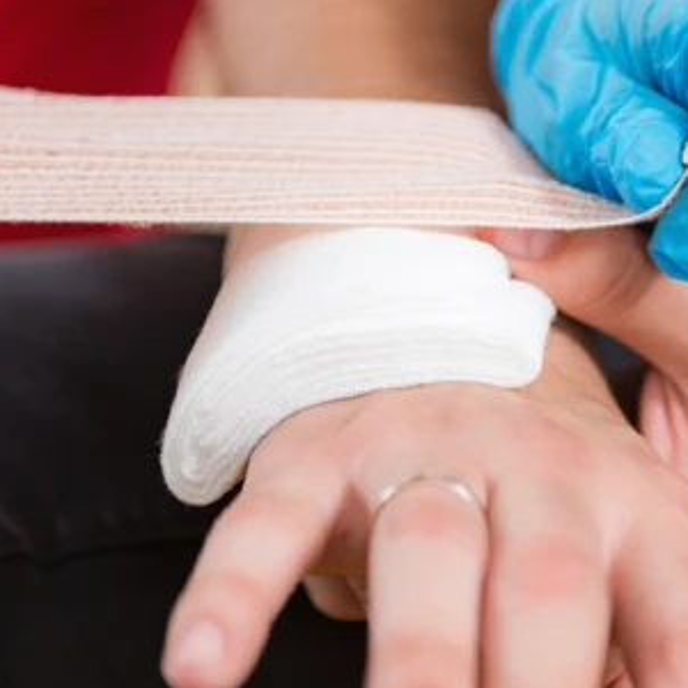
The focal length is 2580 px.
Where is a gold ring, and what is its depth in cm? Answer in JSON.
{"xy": [427, 480], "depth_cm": 54.6}
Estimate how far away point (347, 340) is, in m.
0.59
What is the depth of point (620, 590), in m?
0.54
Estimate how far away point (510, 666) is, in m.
0.51
